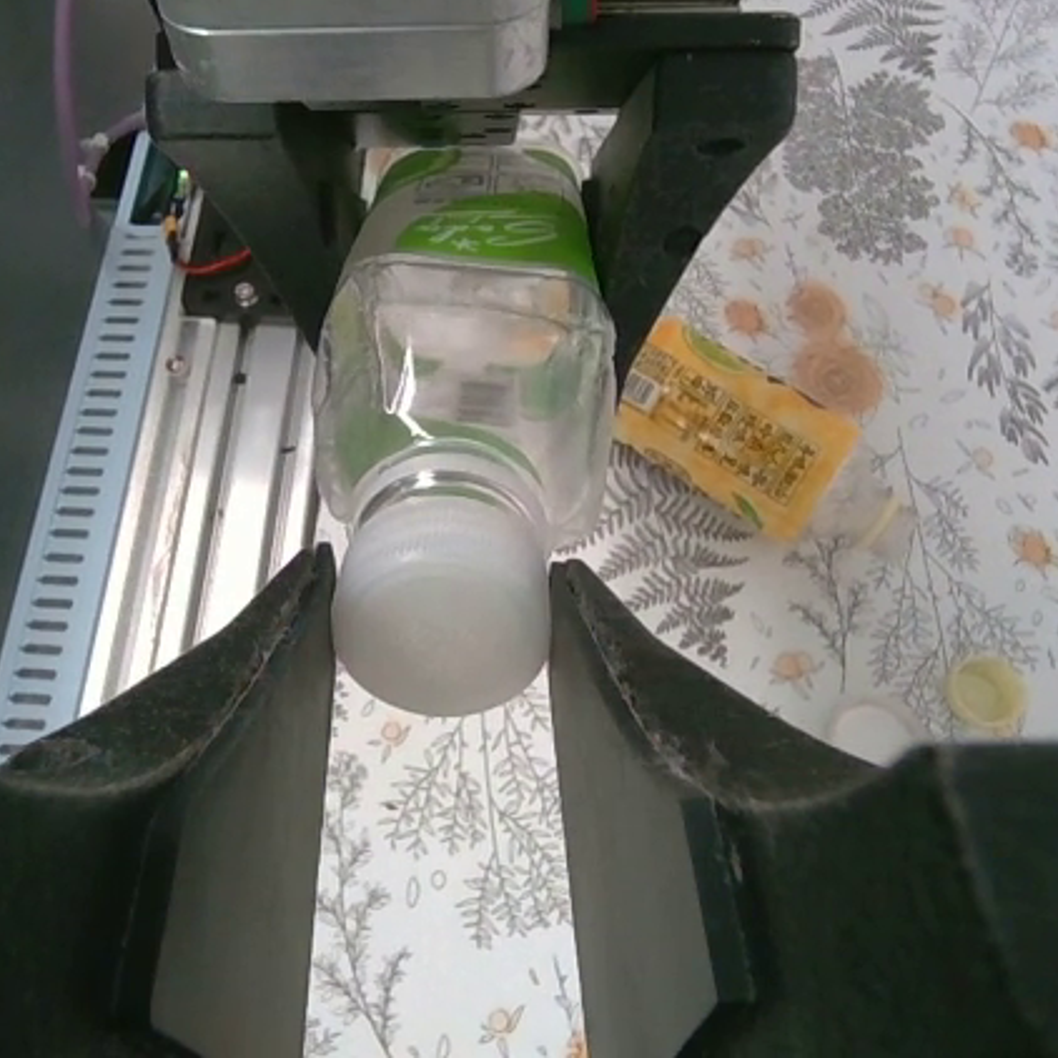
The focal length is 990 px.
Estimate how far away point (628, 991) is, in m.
0.081
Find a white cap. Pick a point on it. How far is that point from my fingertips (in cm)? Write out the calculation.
Where the fingertips would meet: pixel (444, 579), depth: about 14.9 cm
White cap: pixel (439, 607), depth: about 13.7 cm
Forward = object depth - fingertip depth = 13.7 - 14.9 = -1.2 cm
Right of the fingertips: about -0.1 cm
Down from the fingertips: about 0.2 cm
Total distance = sqrt(forward^2 + right^2 + down^2) = sqrt((-1.2)^2 + (-0.1)^2 + 0.2^2) = 1.2 cm
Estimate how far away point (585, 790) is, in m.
0.106
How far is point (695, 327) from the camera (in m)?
0.514
